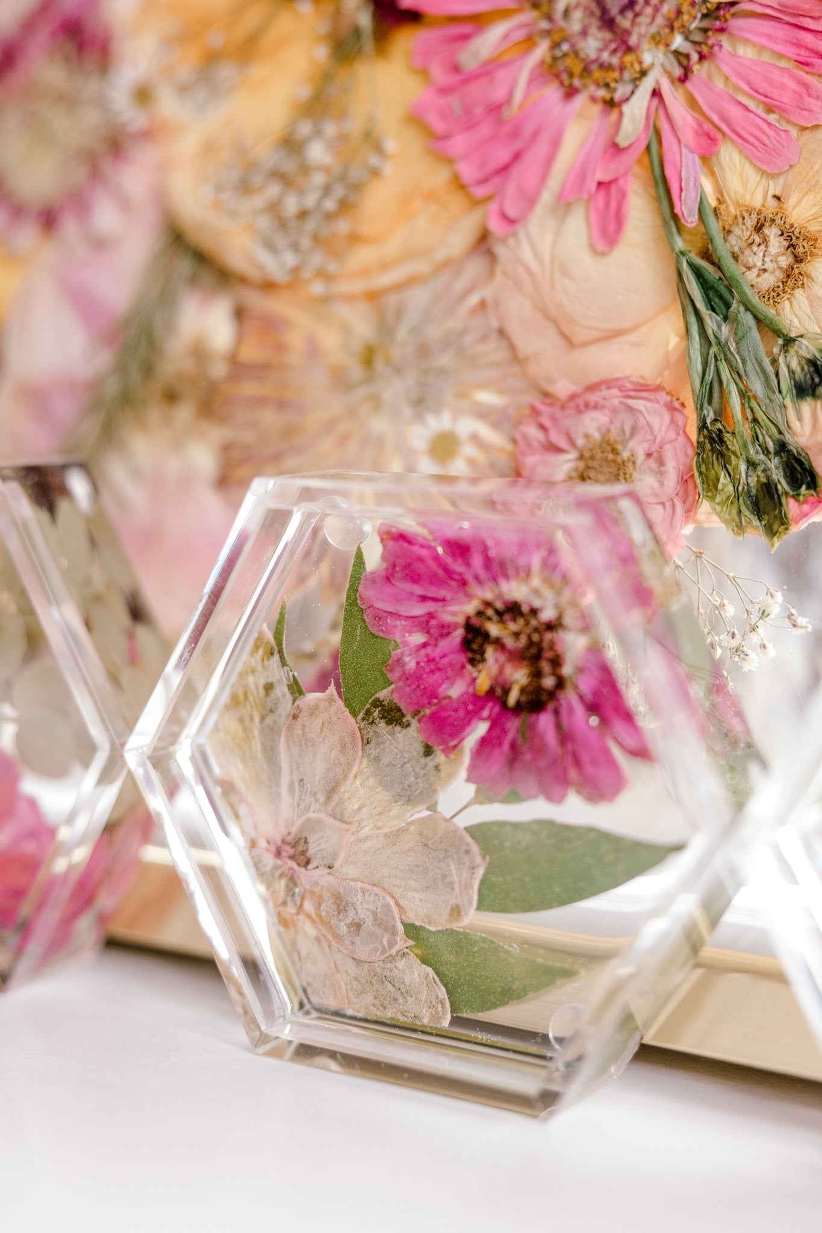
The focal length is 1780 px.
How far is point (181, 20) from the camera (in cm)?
35.4
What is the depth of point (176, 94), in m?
0.356
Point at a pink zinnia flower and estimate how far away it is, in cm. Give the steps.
Location: (500, 658)
Edges: (394, 528), (612, 799)
Apparent span = √((612 − 394)² + (799 − 528)²) = 348 px
Real span ≈ 5.4 cm
Distance = focal length × real span ÷ apparent span = 1780 × 5.4 ÷ 348 = 27.6 cm
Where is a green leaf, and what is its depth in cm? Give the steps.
Location: (554, 863)
Edges: (486, 868), (675, 851)
Apparent span = √((675 − 486)² + (868 − 851)²) = 190 px
Real span ≈ 3.0 cm
Distance = focal length × real span ÷ apparent span = 1780 × 3.0 ÷ 190 = 28.1 cm
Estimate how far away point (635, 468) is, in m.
0.317
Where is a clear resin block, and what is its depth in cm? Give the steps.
Location: (447, 781)
Edges: (364, 475), (536, 1111)
Apparent span = √((536 − 364)² + (1111 − 475)²) = 659 px
Real span ≈ 10.6 cm
Distance = focal length × real span ÷ apparent span = 1780 × 10.6 ÷ 659 = 28.6 cm
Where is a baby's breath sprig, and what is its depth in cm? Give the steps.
Location: (736, 611)
Edges: (679, 556), (775, 650)
Apparent span = √((775 − 679)² + (650 − 556)²) = 134 px
Real span ≈ 2.3 cm
Distance = focal length × real span ÷ apparent span = 1780 × 2.3 ÷ 134 = 30.6 cm
